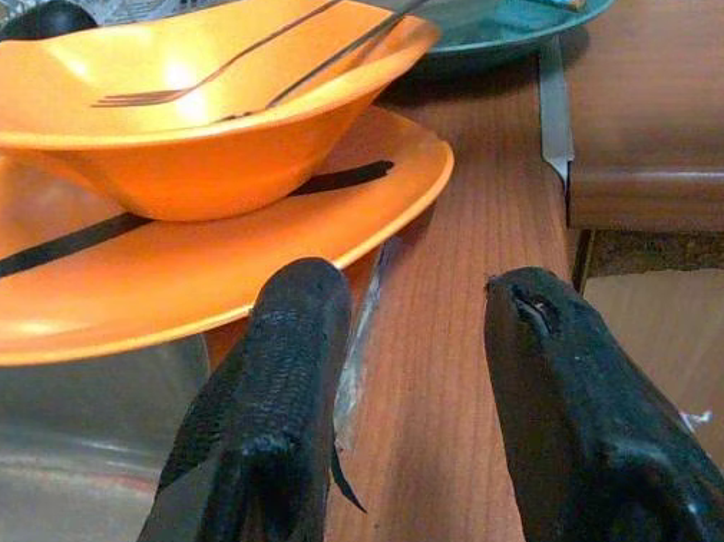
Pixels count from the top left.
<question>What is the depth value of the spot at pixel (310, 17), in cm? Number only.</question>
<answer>27.4</answer>
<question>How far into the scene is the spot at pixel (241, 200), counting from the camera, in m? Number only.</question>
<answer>0.207</answer>
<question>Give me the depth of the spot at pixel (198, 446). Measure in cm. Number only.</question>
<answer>6.2</answer>
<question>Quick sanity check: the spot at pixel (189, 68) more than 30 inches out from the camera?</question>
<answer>no</answer>
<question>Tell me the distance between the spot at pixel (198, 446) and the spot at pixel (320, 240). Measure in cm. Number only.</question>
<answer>13.7</answer>
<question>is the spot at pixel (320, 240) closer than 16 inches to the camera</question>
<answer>yes</answer>
